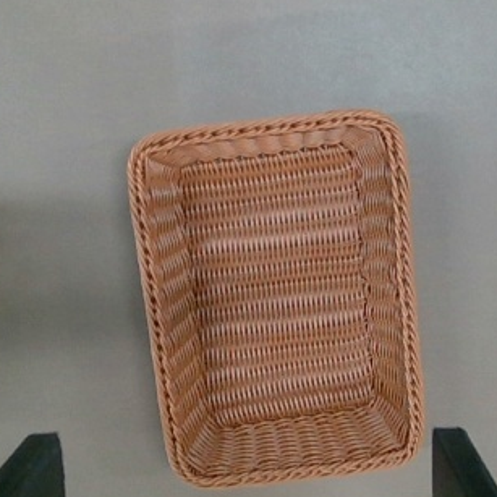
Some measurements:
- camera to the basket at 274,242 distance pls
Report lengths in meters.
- 0.621m
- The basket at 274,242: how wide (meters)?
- 0.242m
